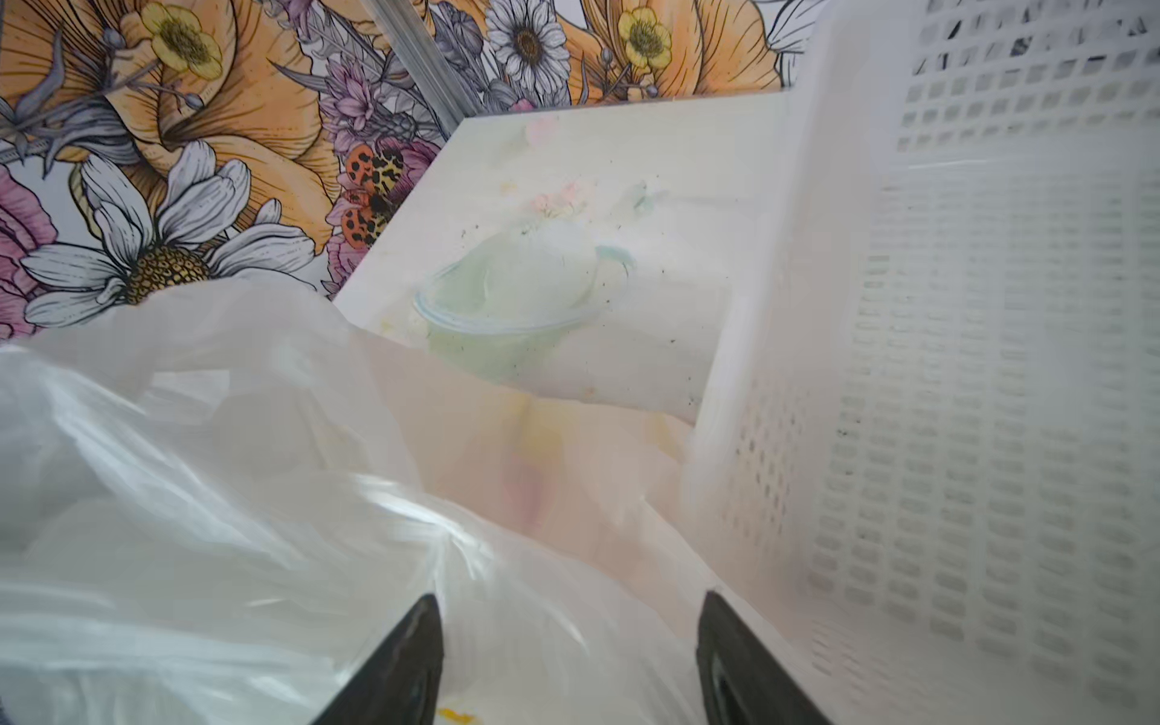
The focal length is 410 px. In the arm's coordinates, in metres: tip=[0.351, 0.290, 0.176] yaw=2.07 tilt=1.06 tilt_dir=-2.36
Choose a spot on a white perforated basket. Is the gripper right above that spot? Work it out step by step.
White perforated basket: at (924, 469)
Where the gripper would land: (695, 628)
Gap right in the image ≈ 0.124 m
Gap up in the image ≈ 0.063 m
Image right, in the arm's axes = (cos(yaw), sin(yaw)) = (cos(2.07), sin(2.07)) = (-0.479, 0.878)
Image up, in the arm's axes = (-sin(yaw), cos(yaw)) = (-0.878, -0.479)
Move = gap right × image right + gap up × image up = 0.124 × (-0.479, 0.878) + 0.063 × (-0.878, -0.479) = (-0.115, 0.079) m
Goal = tip + move = (0.351, 0.290) + (-0.115, 0.079) = (0.236, 0.369) m
Distance to move = √((-0.115)² + 0.079²) = 0.140 m
Lined up (within 0.02 m)? 0.140 ≥ 0.02, so no
